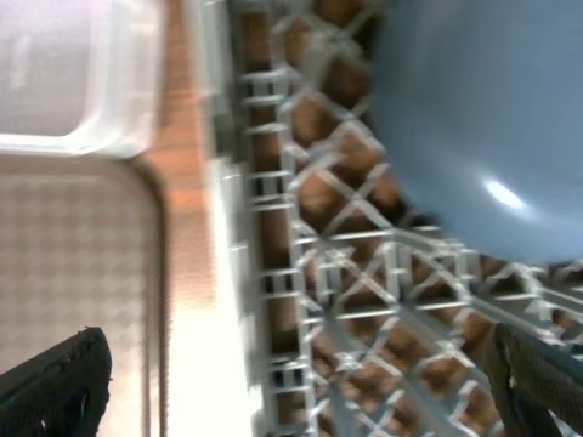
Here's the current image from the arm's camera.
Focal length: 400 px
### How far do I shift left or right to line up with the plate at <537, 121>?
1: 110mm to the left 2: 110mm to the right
2

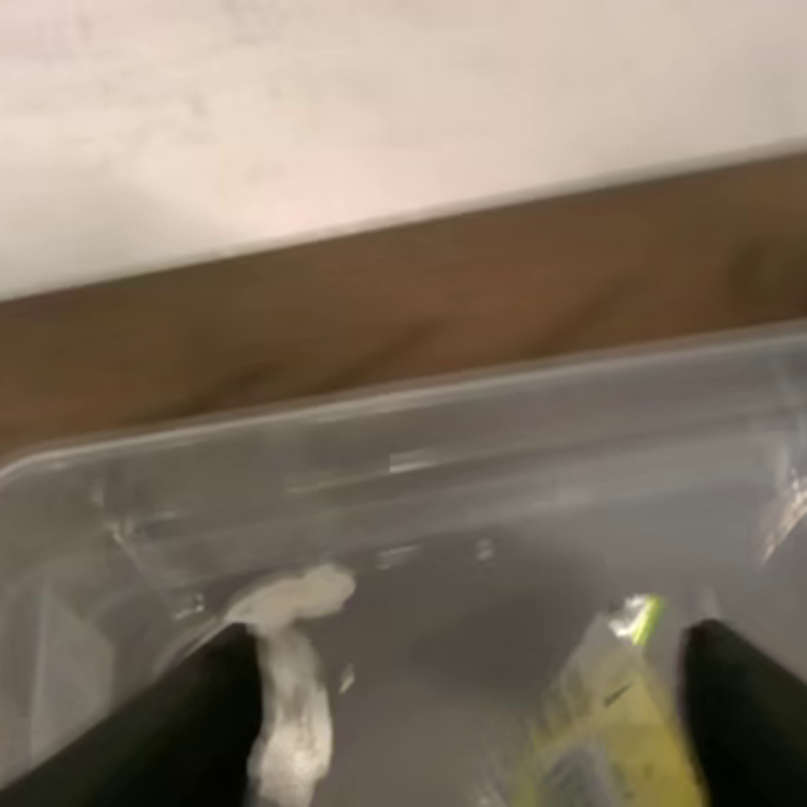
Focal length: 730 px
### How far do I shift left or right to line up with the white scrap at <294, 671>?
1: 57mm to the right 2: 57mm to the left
2

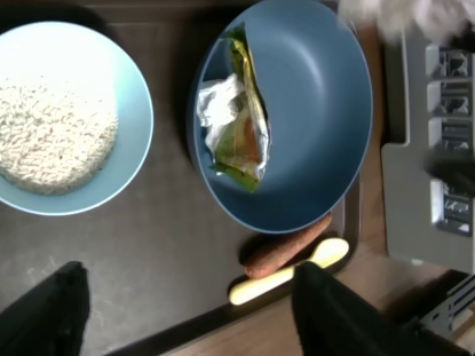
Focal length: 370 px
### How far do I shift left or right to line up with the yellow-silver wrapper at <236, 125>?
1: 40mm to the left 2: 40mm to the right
2

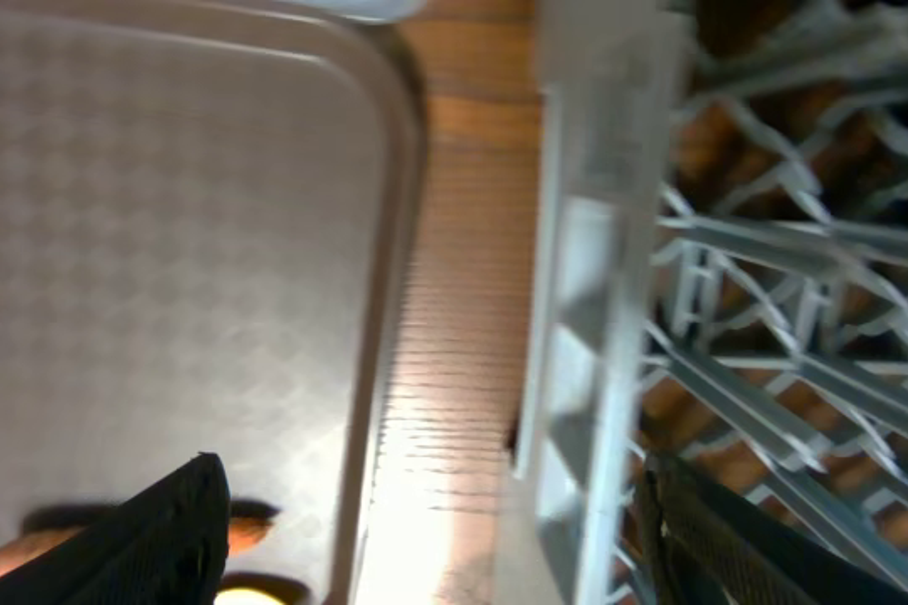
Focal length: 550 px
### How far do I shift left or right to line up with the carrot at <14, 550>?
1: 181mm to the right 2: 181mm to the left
2

